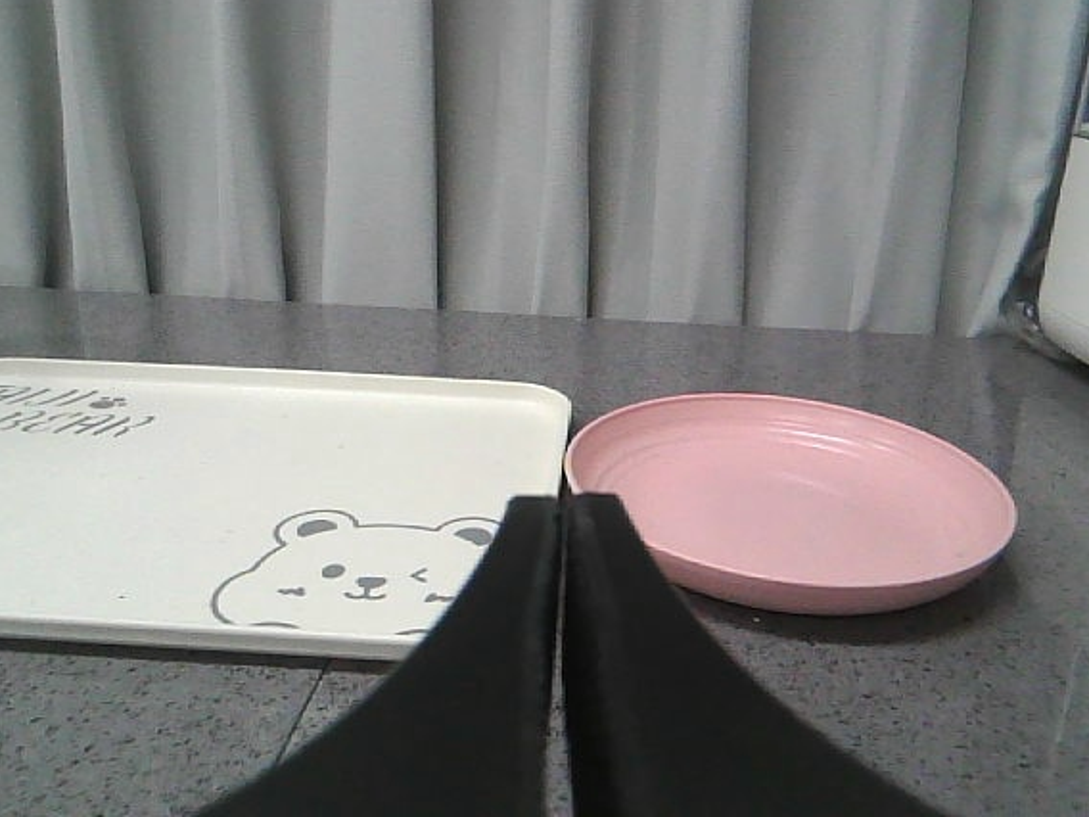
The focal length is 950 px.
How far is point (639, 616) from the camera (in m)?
0.087
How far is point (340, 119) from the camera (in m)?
0.772
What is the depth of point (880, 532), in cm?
43.4
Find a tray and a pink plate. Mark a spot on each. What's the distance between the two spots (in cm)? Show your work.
Tray: pixel (288, 511), depth ≈ 44.2 cm
Pink plate: pixel (769, 501), depth ≈ 46.1 cm
Offset across the image ≈ 22.7 cm
Depth offset = 46.1 - 44.2 = 1.9 cm
Straight-line distance = √(offset across the image² + depth offset²) = √(22.7² + 1.9²) = 22.8 cm
